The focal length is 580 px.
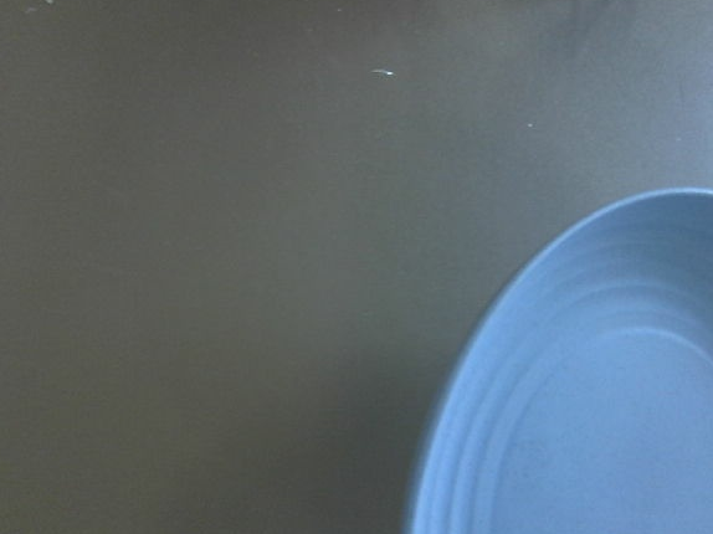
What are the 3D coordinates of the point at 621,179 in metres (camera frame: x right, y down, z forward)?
(0.130, -0.043, 0.284)

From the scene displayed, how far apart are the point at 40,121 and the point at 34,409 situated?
0.102 m

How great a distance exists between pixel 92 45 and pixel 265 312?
0.387ft

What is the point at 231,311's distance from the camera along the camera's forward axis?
0.732 feet

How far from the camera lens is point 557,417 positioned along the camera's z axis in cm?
19.3

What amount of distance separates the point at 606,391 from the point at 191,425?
5.90 inches

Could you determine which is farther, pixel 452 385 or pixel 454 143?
pixel 454 143

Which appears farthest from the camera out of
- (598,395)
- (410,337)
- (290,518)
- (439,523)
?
(410,337)

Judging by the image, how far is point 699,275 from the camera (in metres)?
0.209

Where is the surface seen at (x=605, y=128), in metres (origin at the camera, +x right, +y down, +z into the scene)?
(0.122, -0.068, 0.283)

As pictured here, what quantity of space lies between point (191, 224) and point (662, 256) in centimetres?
17.2

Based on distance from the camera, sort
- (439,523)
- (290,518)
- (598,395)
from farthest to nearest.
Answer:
(290,518), (598,395), (439,523)

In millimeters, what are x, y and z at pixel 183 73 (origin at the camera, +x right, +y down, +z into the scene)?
(-67, -75, 224)

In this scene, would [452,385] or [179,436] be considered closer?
[452,385]

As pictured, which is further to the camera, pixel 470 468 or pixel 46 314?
pixel 46 314

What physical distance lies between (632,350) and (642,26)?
0.599ft

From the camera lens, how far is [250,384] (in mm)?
223

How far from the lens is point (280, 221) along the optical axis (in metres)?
0.232

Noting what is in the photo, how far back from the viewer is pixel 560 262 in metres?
0.189

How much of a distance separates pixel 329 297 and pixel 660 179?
182 mm

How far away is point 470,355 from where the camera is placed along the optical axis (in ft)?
0.587

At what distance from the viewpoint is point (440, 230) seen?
0.253 m

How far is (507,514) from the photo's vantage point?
0.604ft
